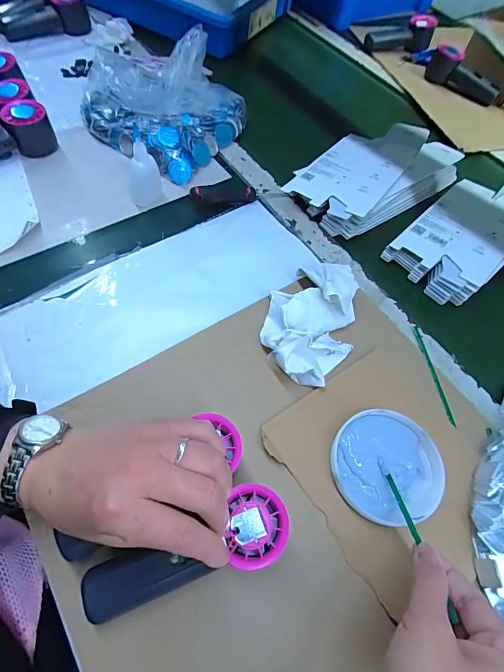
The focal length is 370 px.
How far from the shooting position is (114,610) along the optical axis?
10.29 inches

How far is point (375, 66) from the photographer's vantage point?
31.19 inches

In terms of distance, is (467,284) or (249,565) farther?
(467,284)

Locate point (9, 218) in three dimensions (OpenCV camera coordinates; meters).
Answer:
(-0.310, -0.151, 0.469)

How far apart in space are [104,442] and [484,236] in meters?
0.53

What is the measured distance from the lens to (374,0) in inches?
36.70

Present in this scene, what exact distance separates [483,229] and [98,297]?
0.52 m

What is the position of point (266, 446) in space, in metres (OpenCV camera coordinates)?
(0.014, 0.104, 0.344)

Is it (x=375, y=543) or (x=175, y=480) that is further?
(x=375, y=543)

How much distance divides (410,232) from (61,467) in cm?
48.6

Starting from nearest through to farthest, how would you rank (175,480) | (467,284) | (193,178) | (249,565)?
(175,480)
(249,565)
(467,284)
(193,178)

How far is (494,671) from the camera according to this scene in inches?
7.81

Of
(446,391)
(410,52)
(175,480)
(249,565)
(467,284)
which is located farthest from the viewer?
(410,52)

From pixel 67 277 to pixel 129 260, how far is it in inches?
2.92

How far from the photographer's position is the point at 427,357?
41.7 cm

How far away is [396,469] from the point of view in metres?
0.35

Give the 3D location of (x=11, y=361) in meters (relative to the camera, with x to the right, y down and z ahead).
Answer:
(-0.247, 0.026, 0.377)

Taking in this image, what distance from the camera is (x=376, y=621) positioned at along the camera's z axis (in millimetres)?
288

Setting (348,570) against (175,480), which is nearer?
(175,480)

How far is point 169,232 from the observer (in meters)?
0.49

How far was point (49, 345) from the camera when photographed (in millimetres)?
389

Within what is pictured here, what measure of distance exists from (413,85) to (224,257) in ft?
2.16

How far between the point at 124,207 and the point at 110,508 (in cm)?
40.9
